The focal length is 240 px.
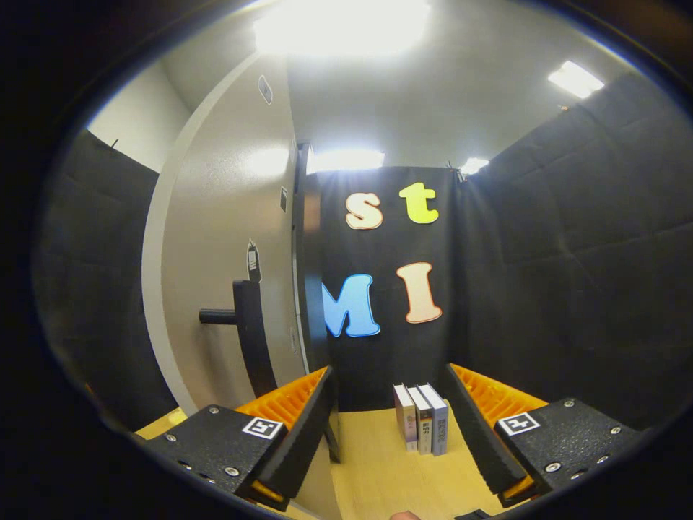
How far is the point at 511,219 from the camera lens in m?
0.713

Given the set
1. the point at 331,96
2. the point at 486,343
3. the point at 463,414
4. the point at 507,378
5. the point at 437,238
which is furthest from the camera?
the point at 331,96

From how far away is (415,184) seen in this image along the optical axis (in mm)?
1117

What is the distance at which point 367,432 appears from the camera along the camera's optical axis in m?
0.541

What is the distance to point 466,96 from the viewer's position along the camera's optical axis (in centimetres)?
136.3

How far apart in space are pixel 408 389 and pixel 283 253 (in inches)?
19.46

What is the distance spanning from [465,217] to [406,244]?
1.112ft

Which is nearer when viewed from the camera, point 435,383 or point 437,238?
point 435,383

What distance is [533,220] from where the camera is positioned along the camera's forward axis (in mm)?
610

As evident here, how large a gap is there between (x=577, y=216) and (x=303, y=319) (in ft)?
2.704

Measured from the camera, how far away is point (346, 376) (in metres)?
0.832

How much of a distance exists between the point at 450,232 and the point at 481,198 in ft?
0.782

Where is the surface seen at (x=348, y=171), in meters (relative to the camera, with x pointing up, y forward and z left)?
(0.538, 1.163, 0.006)

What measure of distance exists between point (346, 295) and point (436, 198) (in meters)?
0.709

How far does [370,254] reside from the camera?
0.993m

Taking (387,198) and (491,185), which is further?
(387,198)

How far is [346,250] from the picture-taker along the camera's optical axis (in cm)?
100.0

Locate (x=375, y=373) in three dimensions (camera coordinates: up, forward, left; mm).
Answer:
(-526, 834, -102)

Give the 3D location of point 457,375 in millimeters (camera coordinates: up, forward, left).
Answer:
(-83, 114, -66)

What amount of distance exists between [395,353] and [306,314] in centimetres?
61.9

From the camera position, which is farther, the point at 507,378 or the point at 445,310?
the point at 445,310

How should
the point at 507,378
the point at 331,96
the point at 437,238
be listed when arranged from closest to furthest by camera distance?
the point at 507,378 < the point at 437,238 < the point at 331,96

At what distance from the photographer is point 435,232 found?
39.91 inches
